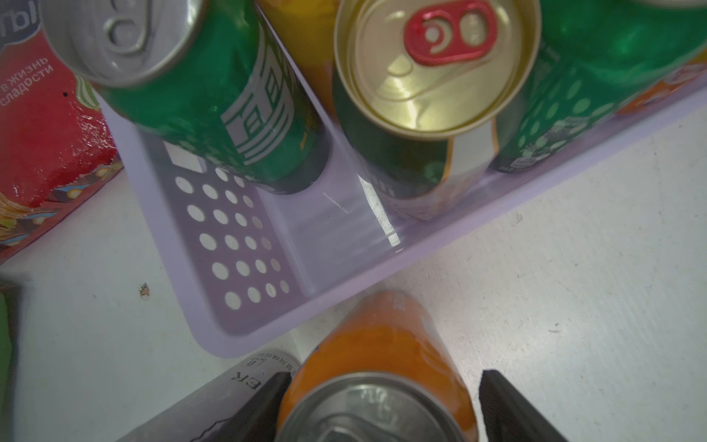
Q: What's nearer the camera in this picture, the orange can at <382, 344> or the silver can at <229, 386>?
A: the orange can
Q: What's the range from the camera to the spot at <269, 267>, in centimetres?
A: 15.6 centimetres
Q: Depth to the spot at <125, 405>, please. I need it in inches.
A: 7.7 inches
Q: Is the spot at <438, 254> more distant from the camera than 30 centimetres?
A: no
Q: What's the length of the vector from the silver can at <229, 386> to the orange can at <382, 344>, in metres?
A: 0.112 metres
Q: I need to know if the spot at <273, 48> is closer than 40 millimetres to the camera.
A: no
